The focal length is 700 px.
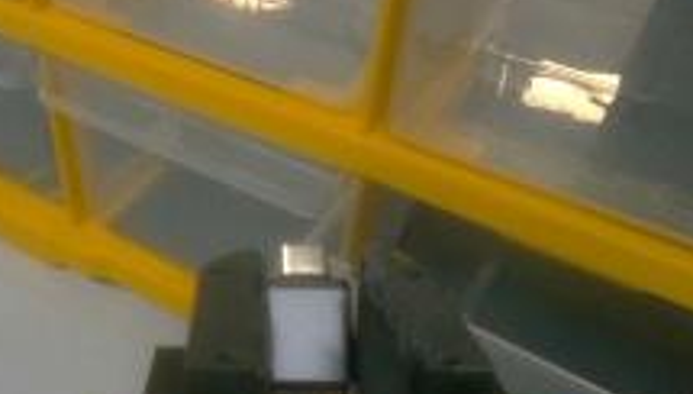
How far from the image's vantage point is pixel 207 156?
0.215m

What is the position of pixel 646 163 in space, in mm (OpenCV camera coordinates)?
(65, -7, 166)

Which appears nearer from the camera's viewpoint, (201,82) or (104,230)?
(201,82)

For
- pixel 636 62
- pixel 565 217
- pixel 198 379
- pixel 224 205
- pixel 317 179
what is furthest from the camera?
pixel 224 205

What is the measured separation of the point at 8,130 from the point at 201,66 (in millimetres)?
121

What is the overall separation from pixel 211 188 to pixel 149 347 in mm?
76

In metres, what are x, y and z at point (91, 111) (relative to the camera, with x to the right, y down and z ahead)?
(-0.086, -0.029, 0.230)

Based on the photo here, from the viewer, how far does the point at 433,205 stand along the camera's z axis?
200 mm

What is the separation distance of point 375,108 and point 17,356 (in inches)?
6.96

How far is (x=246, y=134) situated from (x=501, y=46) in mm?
79

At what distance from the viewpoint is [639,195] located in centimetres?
17.1

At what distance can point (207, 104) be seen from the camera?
209 millimetres

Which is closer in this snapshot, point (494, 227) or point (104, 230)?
point (494, 227)

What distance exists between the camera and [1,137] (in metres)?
0.287

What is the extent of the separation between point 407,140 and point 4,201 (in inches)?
7.73

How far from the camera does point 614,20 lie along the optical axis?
155mm

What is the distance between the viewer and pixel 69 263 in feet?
0.945

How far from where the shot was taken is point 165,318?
11.21 inches

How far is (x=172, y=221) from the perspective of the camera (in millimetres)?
265

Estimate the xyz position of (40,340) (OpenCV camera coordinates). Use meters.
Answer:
(-0.124, 0.058, 0.267)

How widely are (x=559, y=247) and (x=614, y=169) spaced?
2.3 centimetres

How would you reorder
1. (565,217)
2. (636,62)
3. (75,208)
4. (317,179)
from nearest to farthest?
1. (636,62)
2. (565,217)
3. (317,179)
4. (75,208)

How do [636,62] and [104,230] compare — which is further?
[104,230]
